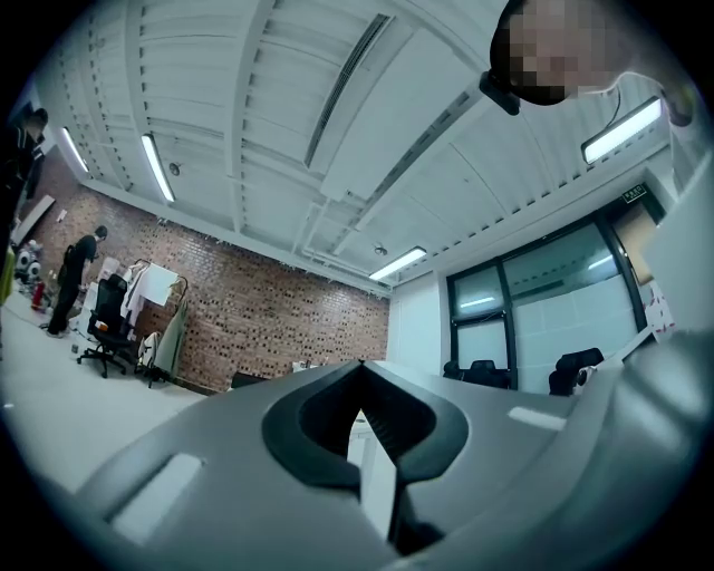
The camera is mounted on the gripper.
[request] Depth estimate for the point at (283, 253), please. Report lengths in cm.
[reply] Looks like 291.5 cm.
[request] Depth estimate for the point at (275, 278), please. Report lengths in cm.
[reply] Looks like 273.4 cm.
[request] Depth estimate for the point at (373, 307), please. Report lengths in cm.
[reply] Looks like 357.9 cm.
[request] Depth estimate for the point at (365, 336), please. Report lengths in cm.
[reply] Looks like 325.6 cm.
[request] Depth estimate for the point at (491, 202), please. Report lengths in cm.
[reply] Looks like 165.4 cm.
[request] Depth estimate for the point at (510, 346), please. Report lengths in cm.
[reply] Looks like 168.1 cm.
